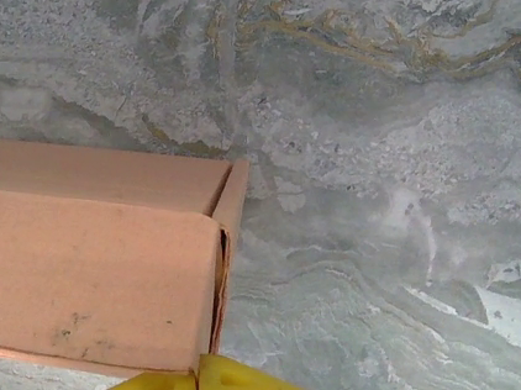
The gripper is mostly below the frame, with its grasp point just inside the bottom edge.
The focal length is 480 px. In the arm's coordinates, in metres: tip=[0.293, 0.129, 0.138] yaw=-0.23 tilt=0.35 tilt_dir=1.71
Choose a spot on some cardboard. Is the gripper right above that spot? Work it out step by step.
Cardboard: at (64, 256)
Spot straight below the gripper: (231, 248)
Offset right in the picture ~ -0.025 m
Offset up in the picture ~ 0.025 m
Picture right, in the arm's axes = (cos(yaw), sin(yaw)) = (cos(-0.23), sin(-0.23)) = (0.974, -0.228)
Picture up, in the arm's axes = (-sin(yaw), cos(yaw)) = (0.228, 0.974)
Move = offset right * picture right + offset up * picture up = -0.025 * (0.974, -0.228) + 0.025 * (0.228, 0.974) = (-0.019, 0.030) m
Target = tip + move = (0.293, 0.129) + (-0.019, 0.030) = (0.274, 0.159) m
Length of the move = sqrt((-0.019)**2 + 0.030**2) = 0.036 m
Lined up (within 0.02 m)? 0.036 >= 0.02, so no
